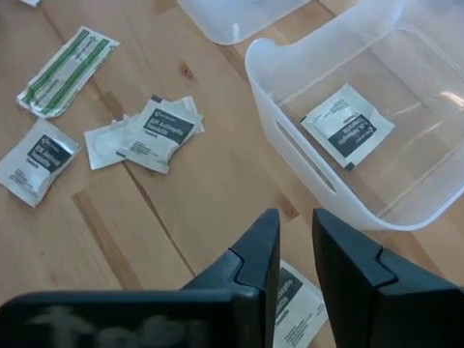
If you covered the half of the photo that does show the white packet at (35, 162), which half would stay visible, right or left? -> Right.
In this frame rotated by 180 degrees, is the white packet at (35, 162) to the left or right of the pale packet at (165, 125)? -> Right.
